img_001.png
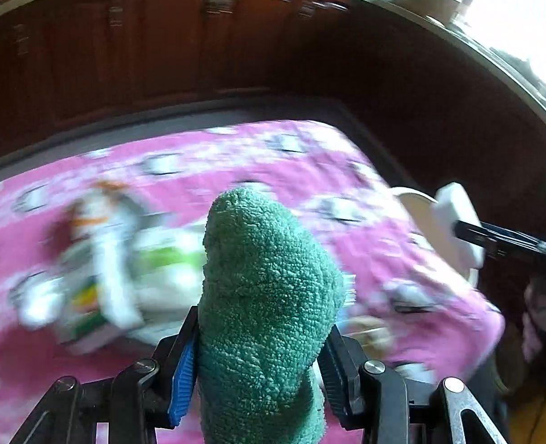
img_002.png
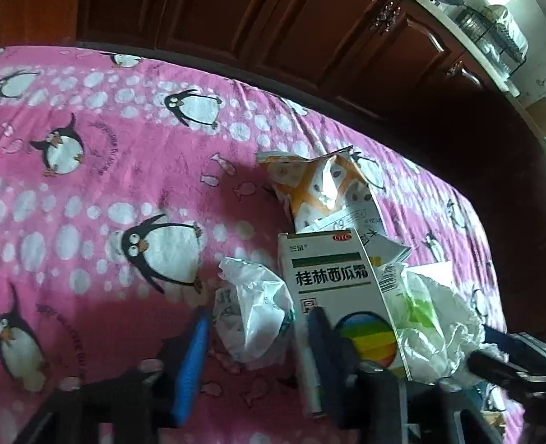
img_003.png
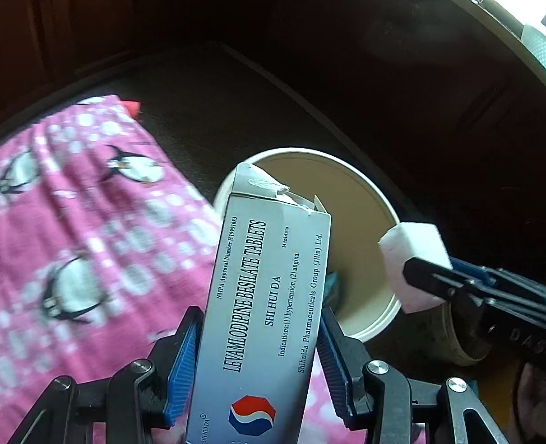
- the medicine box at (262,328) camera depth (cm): 10
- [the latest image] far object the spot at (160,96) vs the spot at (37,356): spot at (160,96)
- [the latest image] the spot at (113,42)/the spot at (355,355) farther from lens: spot at (113,42)
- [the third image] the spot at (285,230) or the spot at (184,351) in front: spot at (184,351)
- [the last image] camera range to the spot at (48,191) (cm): 17
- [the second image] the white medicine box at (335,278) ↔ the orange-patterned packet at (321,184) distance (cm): 8
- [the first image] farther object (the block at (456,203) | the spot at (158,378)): block at (456,203)
